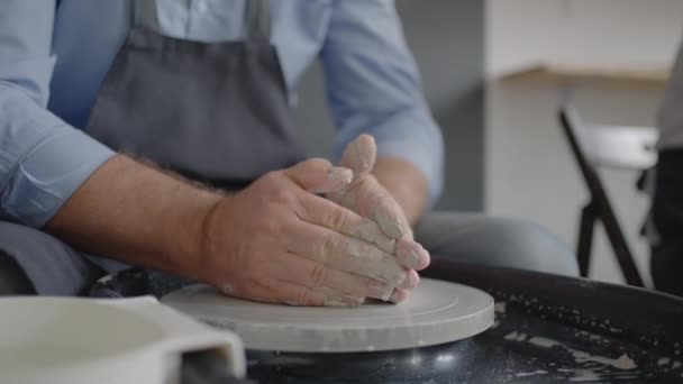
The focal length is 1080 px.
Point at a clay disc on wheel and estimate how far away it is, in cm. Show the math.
Position in the image: (346, 323)
Edge pixels: (164, 303), (492, 319)
Size in pixels = √((492 − 164)² + (319 − 303)²) = 328 px
Actual size ≈ 32.0 cm
Depth = focal length × actual size ÷ size in pixels = 1080 × 32.0 ÷ 328 = 105.4 cm
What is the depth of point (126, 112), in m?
1.508
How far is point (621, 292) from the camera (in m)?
1.177
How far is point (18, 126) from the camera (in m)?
1.254
